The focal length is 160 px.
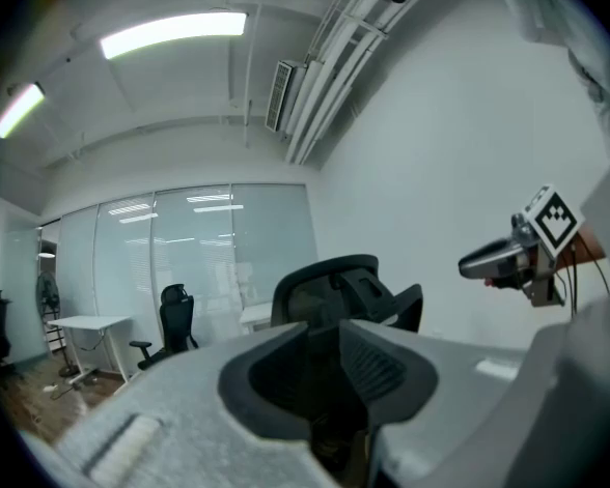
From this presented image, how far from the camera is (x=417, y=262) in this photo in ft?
3.37

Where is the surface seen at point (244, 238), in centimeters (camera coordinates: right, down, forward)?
(-75.7, -6.6, 190.2)

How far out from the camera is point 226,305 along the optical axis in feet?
5.59

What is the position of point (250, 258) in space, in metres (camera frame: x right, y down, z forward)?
(-0.672, 0.178, 1.886)

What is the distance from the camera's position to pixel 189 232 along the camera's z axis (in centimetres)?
170.3

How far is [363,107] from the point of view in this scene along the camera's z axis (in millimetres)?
1290

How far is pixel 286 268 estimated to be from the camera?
2.00 metres

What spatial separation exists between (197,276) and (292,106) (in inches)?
87.61

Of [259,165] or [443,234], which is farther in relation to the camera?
[259,165]

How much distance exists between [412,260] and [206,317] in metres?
2.21

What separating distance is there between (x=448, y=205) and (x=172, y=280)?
2.70 meters

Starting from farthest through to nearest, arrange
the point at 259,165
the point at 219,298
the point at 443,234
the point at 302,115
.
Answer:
the point at 259,165 → the point at 219,298 → the point at 302,115 → the point at 443,234

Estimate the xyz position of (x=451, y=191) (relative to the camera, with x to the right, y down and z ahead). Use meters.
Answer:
(0.920, -0.344, 0.727)

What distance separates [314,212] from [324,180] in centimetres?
54.2

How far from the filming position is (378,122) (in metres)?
1.17

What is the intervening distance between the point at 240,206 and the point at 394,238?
5.982 ft

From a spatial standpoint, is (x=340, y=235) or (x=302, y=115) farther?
(x=340, y=235)

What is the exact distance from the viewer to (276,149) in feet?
7.32

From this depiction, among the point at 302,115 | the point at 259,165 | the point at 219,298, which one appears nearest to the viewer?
the point at 302,115

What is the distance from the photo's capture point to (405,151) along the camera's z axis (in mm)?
997

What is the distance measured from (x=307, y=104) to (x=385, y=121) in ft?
2.67

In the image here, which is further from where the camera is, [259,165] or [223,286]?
[259,165]

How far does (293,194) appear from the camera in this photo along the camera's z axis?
86.81 inches
